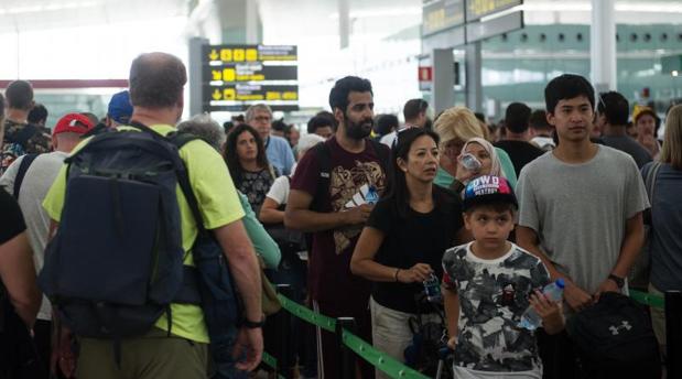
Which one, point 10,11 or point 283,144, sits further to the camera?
point 10,11

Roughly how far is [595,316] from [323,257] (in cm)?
168

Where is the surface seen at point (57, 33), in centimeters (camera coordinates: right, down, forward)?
(-462, -255, 1803)

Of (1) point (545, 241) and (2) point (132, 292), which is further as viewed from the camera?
(1) point (545, 241)

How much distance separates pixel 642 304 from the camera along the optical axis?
5.70 meters

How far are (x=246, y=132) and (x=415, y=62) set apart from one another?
19.4 meters

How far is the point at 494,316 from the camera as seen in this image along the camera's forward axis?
168 inches

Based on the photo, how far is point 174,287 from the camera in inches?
138

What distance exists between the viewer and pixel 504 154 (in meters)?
6.37

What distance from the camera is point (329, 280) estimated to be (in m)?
5.75

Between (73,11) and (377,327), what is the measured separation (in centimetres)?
1873

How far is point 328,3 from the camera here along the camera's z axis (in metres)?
26.6

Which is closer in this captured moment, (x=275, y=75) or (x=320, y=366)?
(x=320, y=366)

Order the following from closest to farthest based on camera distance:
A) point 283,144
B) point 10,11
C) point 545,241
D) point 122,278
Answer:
point 122,278 < point 545,241 < point 283,144 < point 10,11

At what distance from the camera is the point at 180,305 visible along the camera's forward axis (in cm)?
363

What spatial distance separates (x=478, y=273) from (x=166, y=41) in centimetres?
2411

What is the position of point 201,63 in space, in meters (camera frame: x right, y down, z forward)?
(-2.76, -2.49, 21.78)

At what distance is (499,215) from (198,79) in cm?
1786

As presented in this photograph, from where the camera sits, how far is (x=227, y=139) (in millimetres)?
8289

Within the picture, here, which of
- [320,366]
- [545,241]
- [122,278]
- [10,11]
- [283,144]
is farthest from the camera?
[10,11]

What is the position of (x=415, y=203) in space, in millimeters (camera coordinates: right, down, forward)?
(347, 64, 5109)

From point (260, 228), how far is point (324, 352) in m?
1.25

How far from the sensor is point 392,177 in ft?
17.0
